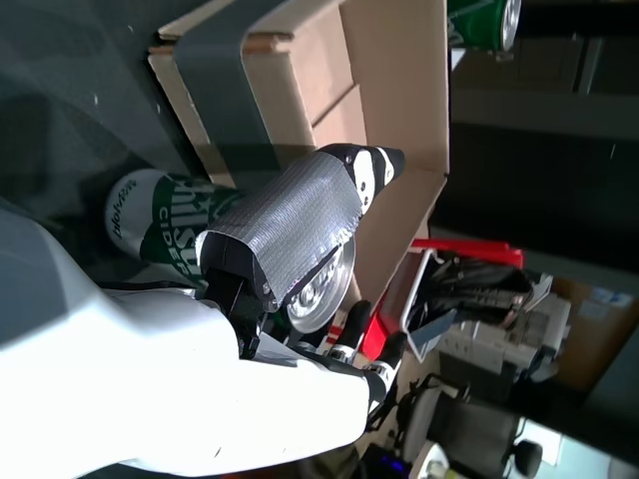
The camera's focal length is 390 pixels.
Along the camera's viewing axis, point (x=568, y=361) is 4516 millimeters out.
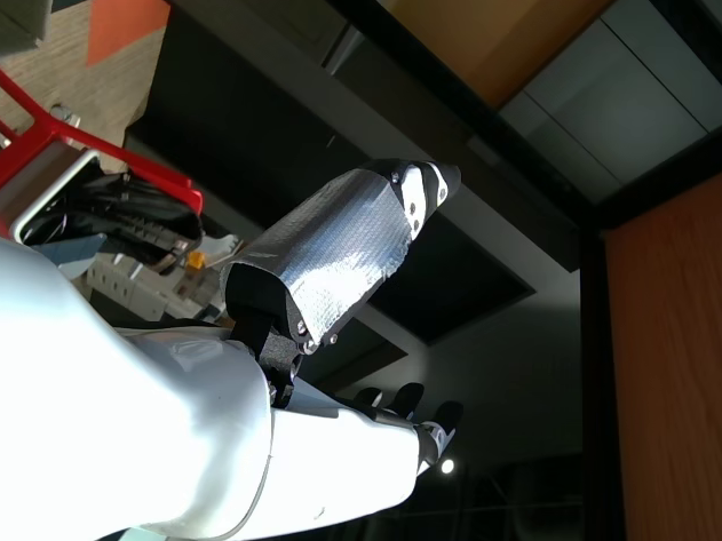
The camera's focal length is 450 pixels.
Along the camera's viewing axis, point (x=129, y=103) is 2752 millimeters out.
